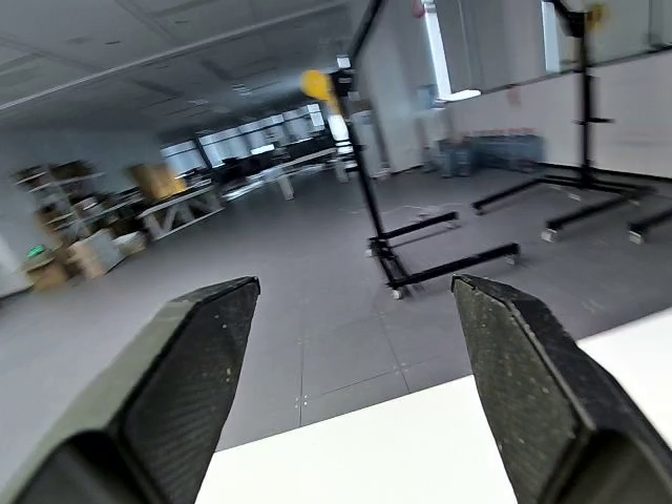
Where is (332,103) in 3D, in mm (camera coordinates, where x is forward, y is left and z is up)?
(1813, 92, 931)

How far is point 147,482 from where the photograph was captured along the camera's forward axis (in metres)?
0.069

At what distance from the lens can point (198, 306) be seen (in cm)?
7.4

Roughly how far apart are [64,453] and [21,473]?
1.6 cm

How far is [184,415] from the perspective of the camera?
80 millimetres

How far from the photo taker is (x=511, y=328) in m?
0.067

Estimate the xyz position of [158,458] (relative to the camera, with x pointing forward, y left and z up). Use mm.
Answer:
(71, 43, -43)

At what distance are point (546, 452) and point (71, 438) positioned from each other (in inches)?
3.57

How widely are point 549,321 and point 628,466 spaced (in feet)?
0.090

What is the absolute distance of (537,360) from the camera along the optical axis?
0.208 ft

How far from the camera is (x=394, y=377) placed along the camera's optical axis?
56.94 inches

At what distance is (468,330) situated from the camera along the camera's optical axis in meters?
0.090

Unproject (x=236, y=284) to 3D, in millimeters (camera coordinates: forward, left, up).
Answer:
(90, 32, -5)

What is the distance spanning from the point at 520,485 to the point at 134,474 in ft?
0.278

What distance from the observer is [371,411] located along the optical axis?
43.9 cm

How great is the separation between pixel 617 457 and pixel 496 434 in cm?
2.7

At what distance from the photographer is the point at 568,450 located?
0.061 metres
